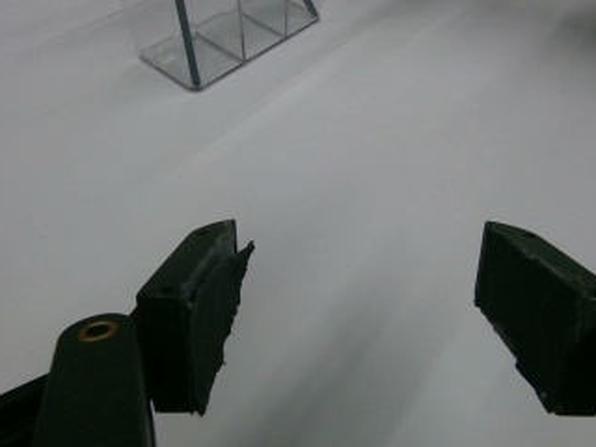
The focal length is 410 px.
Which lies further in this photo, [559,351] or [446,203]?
[446,203]

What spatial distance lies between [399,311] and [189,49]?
185mm

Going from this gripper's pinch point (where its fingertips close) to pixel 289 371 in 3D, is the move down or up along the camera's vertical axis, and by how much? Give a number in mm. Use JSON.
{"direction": "down", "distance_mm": 52}

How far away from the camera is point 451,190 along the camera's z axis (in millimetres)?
218

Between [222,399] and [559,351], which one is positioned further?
[222,399]

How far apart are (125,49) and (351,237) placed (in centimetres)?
20.4

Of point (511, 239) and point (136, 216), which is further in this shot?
point (136, 216)

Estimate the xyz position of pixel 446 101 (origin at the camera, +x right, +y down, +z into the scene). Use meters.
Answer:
(0.098, -0.080, 0.260)

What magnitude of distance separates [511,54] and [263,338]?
27.7 cm

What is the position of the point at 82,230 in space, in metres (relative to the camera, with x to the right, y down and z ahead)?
(-0.102, 0.003, 0.198)

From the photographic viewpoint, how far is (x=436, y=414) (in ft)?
0.505

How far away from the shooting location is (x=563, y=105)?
264 millimetres

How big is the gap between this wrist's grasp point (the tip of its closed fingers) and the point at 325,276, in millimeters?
76

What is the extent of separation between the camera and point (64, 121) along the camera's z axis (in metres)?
0.238

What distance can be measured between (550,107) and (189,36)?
23.5cm

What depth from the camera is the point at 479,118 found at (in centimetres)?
25.2

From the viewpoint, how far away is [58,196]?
0.685 feet

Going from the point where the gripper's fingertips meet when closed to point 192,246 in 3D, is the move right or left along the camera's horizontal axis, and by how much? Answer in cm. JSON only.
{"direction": "left", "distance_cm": 3.9}

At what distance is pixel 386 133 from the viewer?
24.1cm

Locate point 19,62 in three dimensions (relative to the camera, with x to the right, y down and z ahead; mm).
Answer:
(-176, -102, 267)

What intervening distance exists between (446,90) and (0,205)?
265 millimetres

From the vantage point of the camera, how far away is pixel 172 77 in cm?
26.0

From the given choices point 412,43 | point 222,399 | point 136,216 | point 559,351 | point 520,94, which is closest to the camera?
point 559,351

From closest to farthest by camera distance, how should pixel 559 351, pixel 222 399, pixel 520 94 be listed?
pixel 559 351 < pixel 222 399 < pixel 520 94

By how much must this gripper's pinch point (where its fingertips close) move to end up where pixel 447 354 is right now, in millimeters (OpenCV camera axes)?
(47, 48, 55)

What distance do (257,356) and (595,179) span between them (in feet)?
0.710

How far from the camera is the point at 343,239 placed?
199 millimetres
